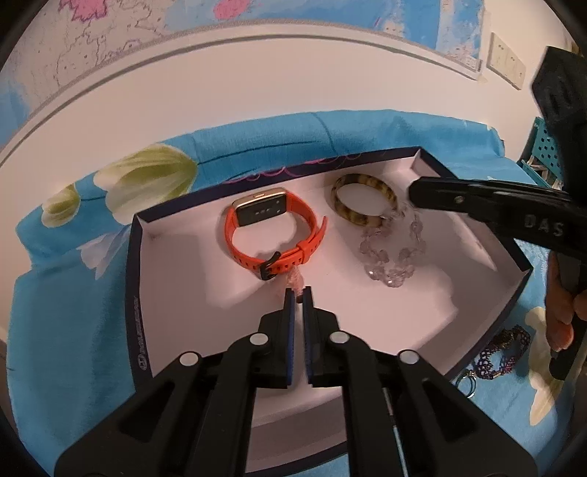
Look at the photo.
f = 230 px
Query: how far away is point [331, 424] from the camera in this shot
Use centimetres.
Result: 9.1
Query: From this vantage point, how far off is point [352, 239] in centimetres?
Result: 16.9
Query: Answer this for the image: point [187, 129] closer to the camera than the orange strap watch at [273, 235]? Return a boolean.
Result: False
Query: From the camera, how far is point [395, 276] in centimetres?
Result: 15.0
Query: Can you measure the orange strap watch at [273, 235] to point [187, 129] in centimetres?
Result: 15.0
Query: Give an estimate of the distance between point [352, 239] and point [397, 342]. Use centimetres.
Result: 8.3
Query: What's the depth to point [397, 342] in centimetres?
Result: 12.0
Query: Where along the depth axis is point [337, 267], counting from the camera in centimetres?
Result: 15.4
